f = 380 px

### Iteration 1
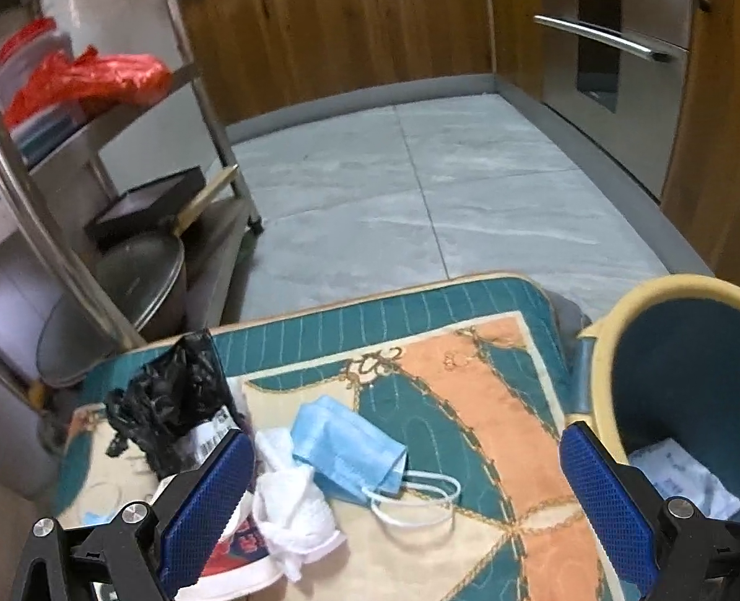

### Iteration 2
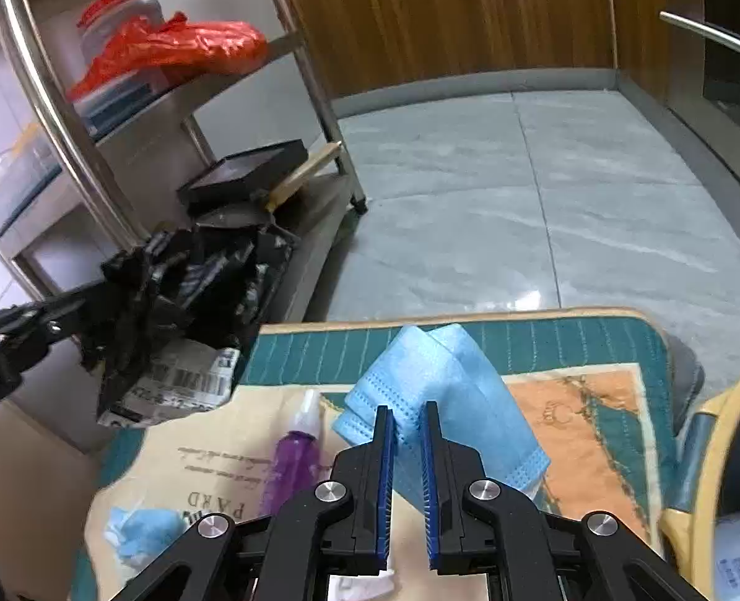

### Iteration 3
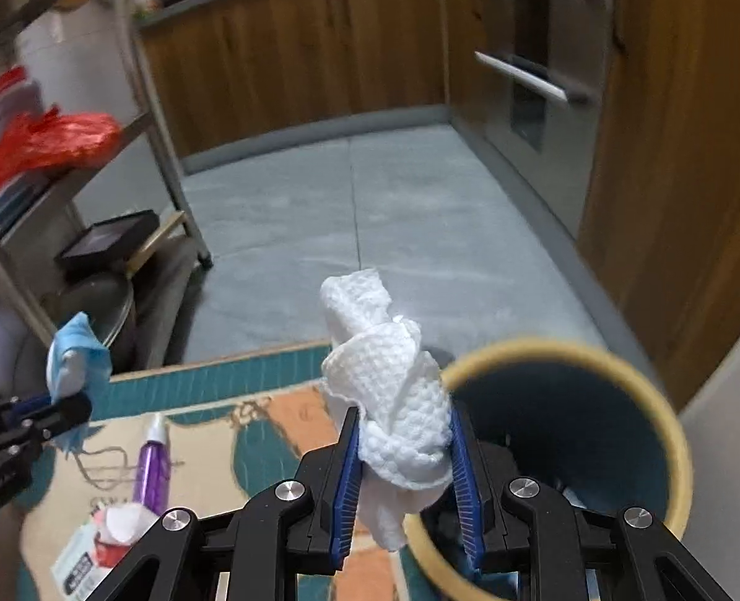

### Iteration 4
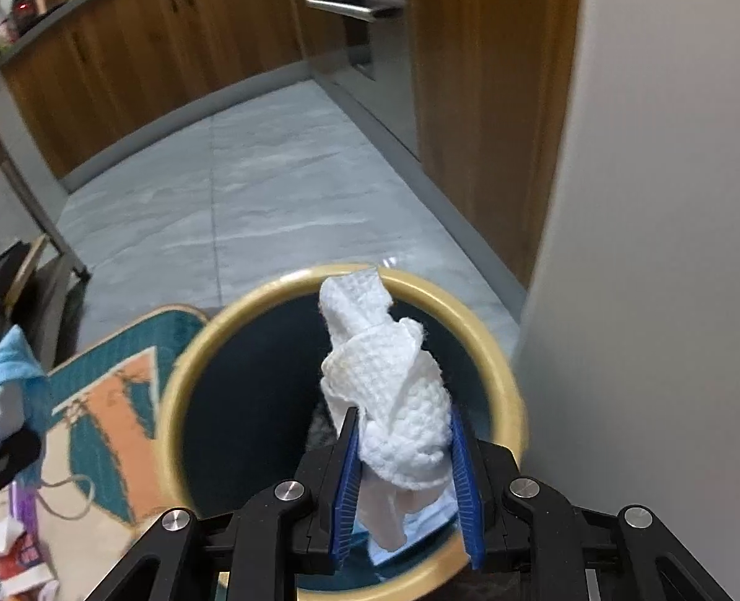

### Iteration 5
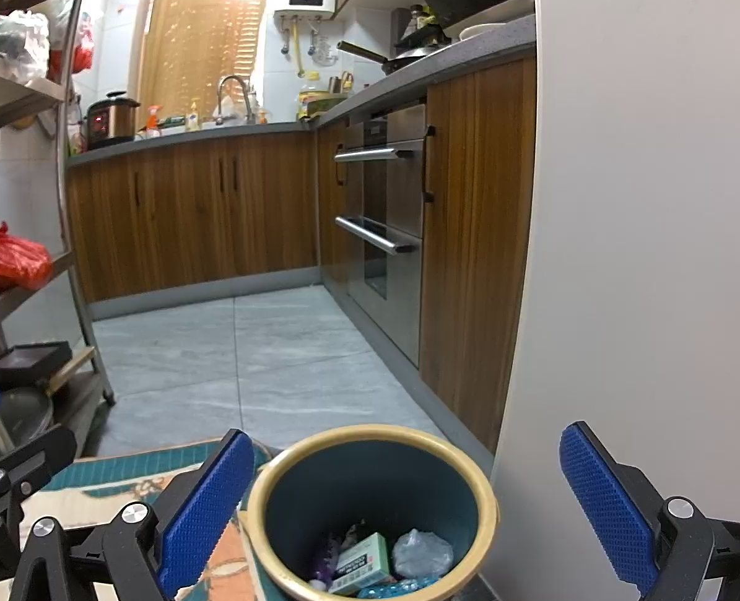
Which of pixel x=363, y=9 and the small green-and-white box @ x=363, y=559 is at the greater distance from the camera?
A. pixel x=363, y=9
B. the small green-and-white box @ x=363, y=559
A
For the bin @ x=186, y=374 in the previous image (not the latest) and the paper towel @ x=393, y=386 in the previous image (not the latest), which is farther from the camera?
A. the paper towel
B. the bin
B
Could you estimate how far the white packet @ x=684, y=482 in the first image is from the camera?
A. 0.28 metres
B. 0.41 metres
A
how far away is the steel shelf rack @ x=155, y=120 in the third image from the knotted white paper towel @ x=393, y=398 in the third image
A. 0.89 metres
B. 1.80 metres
A
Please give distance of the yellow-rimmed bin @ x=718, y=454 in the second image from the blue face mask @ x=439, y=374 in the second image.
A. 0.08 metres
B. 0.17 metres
B
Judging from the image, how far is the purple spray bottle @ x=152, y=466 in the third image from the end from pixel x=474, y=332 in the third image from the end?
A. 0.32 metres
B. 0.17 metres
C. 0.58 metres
C
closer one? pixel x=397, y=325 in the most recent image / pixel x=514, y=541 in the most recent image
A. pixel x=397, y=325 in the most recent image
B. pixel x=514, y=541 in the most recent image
B
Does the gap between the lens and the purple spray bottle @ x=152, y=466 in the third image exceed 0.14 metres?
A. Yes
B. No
A
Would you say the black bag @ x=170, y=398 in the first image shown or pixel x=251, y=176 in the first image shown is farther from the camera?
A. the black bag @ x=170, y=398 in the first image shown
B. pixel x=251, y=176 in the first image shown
B
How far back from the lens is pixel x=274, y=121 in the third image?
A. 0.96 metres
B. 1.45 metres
B
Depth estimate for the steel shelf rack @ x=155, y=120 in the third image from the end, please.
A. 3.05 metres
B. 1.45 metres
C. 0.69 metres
C
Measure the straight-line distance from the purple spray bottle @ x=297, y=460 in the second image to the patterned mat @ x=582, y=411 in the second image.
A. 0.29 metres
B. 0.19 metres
B
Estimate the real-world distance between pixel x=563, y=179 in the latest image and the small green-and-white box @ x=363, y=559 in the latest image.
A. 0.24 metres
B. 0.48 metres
B
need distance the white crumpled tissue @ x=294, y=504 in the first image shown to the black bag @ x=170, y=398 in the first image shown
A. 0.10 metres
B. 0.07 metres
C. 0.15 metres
A
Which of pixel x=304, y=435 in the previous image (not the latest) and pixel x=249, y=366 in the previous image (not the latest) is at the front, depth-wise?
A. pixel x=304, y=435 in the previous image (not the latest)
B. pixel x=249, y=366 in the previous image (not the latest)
B
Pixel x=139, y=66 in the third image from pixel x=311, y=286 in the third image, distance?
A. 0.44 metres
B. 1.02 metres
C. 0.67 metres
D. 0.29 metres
C
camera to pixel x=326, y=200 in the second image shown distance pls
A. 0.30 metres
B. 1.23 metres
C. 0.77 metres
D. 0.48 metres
C
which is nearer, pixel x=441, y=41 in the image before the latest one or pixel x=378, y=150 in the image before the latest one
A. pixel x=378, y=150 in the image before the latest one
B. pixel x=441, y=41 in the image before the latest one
B
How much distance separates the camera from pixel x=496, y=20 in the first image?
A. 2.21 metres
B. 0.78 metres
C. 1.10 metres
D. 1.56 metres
C
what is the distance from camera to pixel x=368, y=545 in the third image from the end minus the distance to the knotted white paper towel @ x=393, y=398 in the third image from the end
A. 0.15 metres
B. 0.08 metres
A
